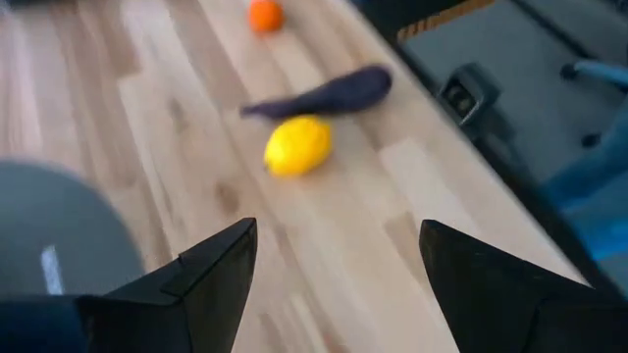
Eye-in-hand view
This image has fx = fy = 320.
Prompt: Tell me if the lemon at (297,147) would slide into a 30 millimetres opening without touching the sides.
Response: no

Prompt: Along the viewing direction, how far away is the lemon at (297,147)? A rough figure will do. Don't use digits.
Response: two hundred eighty-six millimetres

